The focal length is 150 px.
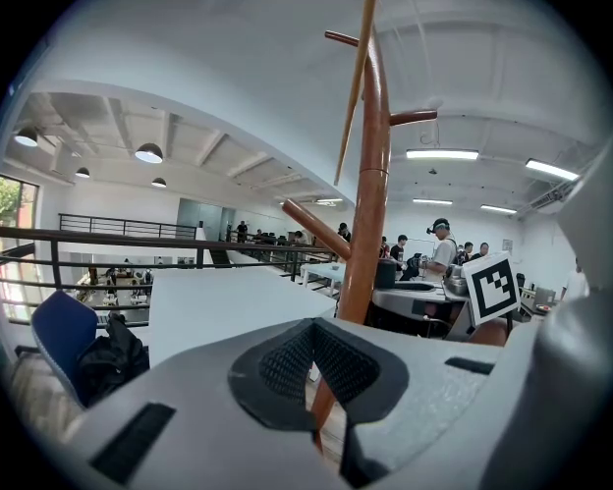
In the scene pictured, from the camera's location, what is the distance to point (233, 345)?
0.222 feet

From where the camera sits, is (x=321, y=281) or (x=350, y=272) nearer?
(x=350, y=272)

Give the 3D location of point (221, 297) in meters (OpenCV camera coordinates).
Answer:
(-0.495, 0.302, 0.774)

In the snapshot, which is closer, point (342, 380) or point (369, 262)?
point (342, 380)

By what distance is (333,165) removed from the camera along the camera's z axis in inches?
99.55

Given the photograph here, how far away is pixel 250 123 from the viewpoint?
1281mm

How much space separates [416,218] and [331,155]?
176.18 inches

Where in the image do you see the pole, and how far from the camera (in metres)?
(369,212), 0.132 metres

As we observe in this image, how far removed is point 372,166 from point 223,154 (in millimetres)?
5770

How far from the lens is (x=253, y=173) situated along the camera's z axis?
5222 millimetres

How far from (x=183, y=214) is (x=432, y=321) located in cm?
680.1

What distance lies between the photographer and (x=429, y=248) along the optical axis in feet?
14.88

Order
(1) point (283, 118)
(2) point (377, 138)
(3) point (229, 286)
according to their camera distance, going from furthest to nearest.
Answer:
(1) point (283, 118)
(3) point (229, 286)
(2) point (377, 138)

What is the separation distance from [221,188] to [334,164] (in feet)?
16.53

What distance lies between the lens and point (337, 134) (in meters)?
2.45

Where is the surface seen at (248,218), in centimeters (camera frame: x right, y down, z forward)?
(-257.7, -117.3, 627.7)

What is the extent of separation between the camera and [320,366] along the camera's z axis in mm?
90

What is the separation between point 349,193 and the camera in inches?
124.16
